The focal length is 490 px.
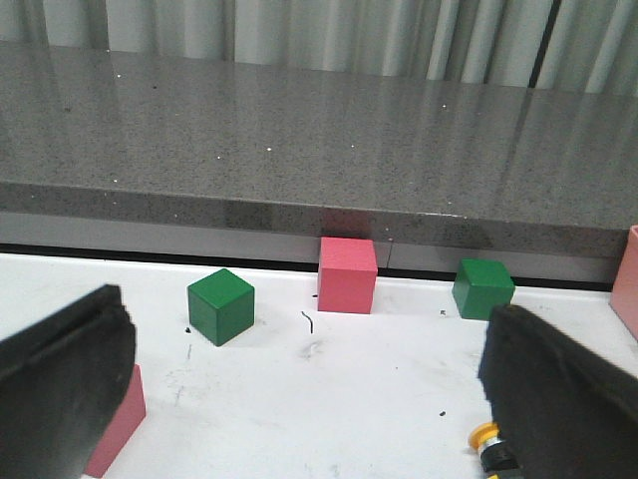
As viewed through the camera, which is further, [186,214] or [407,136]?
[407,136]

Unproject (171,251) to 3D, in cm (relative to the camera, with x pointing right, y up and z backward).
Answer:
(-17.8, -4.2, -59.1)

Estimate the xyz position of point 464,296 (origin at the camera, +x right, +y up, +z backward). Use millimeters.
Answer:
(159, -87, -540)

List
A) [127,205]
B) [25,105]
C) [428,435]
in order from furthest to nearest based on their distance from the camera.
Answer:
1. [25,105]
2. [127,205]
3. [428,435]

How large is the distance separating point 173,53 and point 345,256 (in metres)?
0.80

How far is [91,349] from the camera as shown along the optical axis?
8.2 cm

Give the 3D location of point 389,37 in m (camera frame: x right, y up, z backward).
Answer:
(0.151, 0.390, -1.065)

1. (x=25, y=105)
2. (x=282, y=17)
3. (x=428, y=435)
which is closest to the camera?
(x=428, y=435)

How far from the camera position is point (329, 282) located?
0.52 m

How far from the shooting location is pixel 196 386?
438mm

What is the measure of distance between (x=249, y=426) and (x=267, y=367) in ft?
0.21

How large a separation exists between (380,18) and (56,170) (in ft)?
2.50

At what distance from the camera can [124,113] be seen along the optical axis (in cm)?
74.7

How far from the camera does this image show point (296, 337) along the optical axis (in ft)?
1.64

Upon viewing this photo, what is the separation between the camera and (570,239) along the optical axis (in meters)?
0.57

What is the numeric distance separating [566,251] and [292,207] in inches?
12.83

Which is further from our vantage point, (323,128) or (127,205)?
(323,128)

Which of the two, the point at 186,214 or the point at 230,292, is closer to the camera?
the point at 230,292

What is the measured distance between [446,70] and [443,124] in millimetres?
354

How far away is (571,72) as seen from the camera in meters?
1.12

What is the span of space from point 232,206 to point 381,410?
0.27m

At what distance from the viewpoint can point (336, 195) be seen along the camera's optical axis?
1.880 ft

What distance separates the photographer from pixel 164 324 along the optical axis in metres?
0.50
